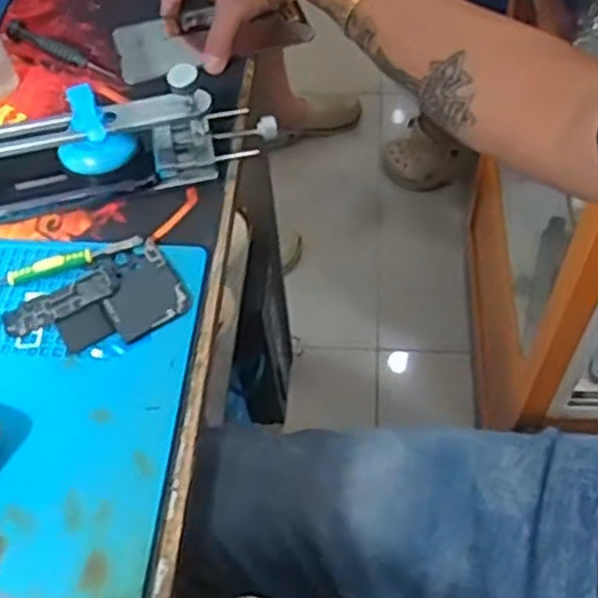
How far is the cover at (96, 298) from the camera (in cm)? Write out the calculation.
Edge pixels: (9, 336), (159, 250)
Real size across the line of sight: about 10.9 cm
Size in the image = sqrt((159 - 9)^2 + (336 - 250)^2) = 173 px
Focal length: about 770 px
Distance from the camera = focal length * real size / size in the image = 770 * 10.9 / 173 = 48.5 cm
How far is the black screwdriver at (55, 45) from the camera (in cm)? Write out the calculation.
Edge pixels: (6, 26), (119, 77)
Real size across the line of sight: about 10.2 cm
Size in the image = sqrt((119 - 6)^2 + (77 - 26)^2) = 124 px
Distance from the camera = focal length * real size / size in the image = 770 * 10.2 / 124 = 63.3 cm
